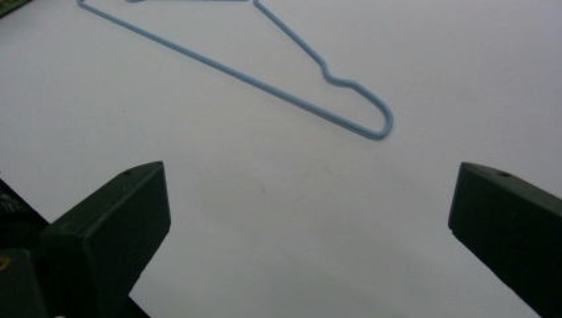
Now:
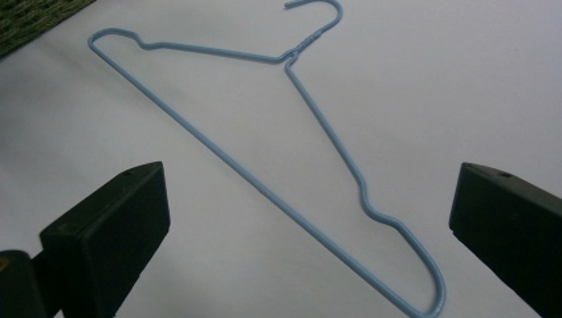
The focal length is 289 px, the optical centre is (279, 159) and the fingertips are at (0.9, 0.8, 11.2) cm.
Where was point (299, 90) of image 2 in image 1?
[267, 14]
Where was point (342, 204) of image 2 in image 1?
[309, 79]
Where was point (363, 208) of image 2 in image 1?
[326, 79]
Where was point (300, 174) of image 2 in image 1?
[273, 65]
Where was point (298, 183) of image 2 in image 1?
[273, 71]
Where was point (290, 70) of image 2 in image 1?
[259, 3]
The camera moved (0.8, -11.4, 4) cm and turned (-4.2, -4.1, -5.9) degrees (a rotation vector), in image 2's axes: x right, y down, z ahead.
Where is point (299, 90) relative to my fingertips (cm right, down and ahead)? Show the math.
Match in image 1: (267, 14)
Lens distortion: small
Corrected for the turn = (267, 14) rotated by (4.2, 4.1, 5.9) degrees = (304, -13)
Parallax in y = -13 − 90 = -103 px
Pixels from centre = -13 − 159 = -172 px
Depth = (focal length × move down − pixels from centre × move ahead) ÷ parallax = (289 × (-11.4) − (-172) × 4) ÷ (-103) = (-3294.6 − (-688)) ÷ (-103) = -2606.6 ÷ (-103) = 25.3 cm
Right of the camera = (x − centre x) × depth ÷ focal length = (299 − 279) × 25.3 ÷ 289 = 1.8 cm
Down from the camera = (y − centre y) × depth ÷ focal length = (90 − 159) × 25.3 ÷ 289 = -6.0 cm
From the fingertips = (right, down, depth) − fingertips = (1.8, -6.0, 25.3) − (0.9, 0.8, 11.2) = (0.9, -6.8, 14.1) cm
Is that point where the fingertips would close? no
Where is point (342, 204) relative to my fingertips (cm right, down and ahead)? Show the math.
Match in image 1: (309, 79)
Lens distortion: small
Corrected for the turn = (309, 79) rotated by (4.2, 4.1, 5.9) degrees = (341, 59)
Parallax in y = 59 − 204 = -145 px
Pixels from centre = 59 − 159 = -100 px
Depth = (focal length × move down − pixels from centre × move ahead) ÷ parallax = (289 × (-11.4) − (-100) × 4) ÷ (-145) = (-3294.6 − (-400)) ÷ (-145) = -2894.6 ÷ (-145) = 20.0 cm
Right of the camera = (x − centre x) × depth ÷ focal length = (342 − 279) × 20.0 ÷ 289 = 4.4 cm
Down from the camera = (y − centre y) × depth ÷ focal length = (204 − 159) × 20.0 ÷ 289 = 3.1 cm
From the fingertips = (right, down, depth) − fingertips = (4.4, 3.1, 20.0) − (0.9, 0.8, 11.2) = (3.5, 2.3, 8.8) cm
Is that point where the fingertips would close? no
